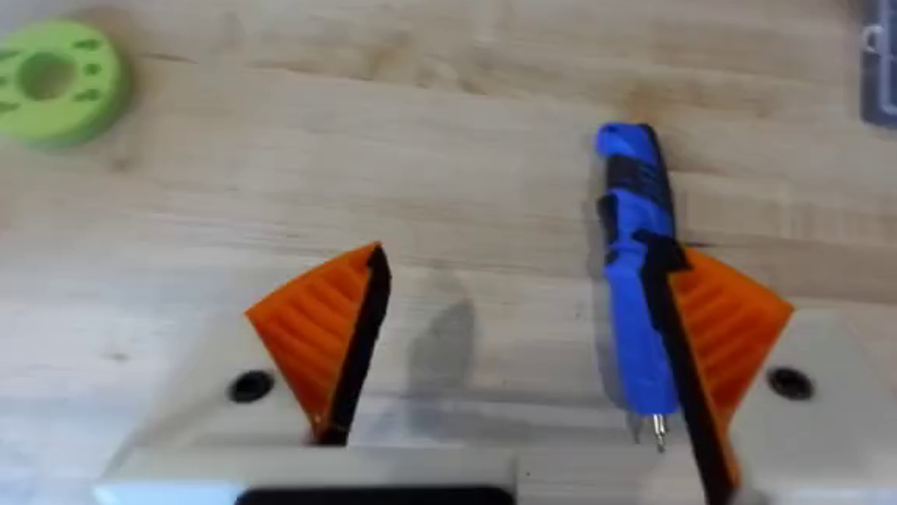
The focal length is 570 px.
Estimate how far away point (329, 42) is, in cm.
45.0
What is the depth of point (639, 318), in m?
0.375
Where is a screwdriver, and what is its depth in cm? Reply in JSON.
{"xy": [634, 204], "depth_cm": 40.2}
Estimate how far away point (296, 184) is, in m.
0.415
